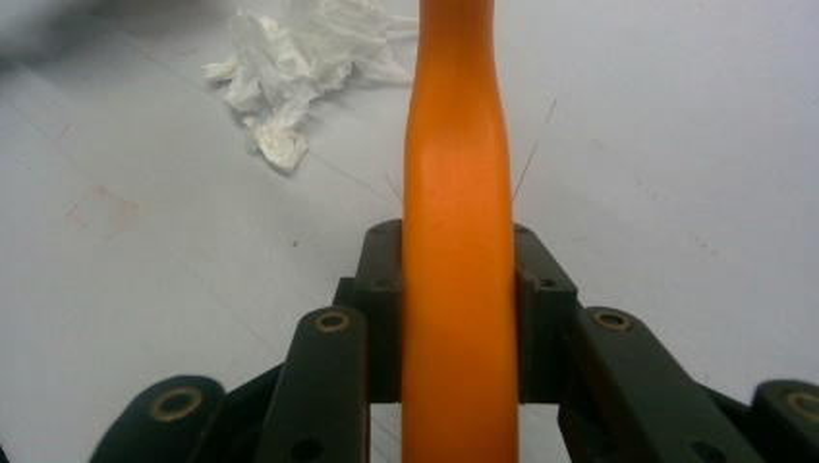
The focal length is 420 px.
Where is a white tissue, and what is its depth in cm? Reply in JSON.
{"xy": [296, 54], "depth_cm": 24.8}
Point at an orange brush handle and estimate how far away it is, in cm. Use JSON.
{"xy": [458, 382], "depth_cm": 7.8}
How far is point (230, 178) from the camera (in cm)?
24.4
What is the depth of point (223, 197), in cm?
23.8
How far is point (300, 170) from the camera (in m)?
0.238
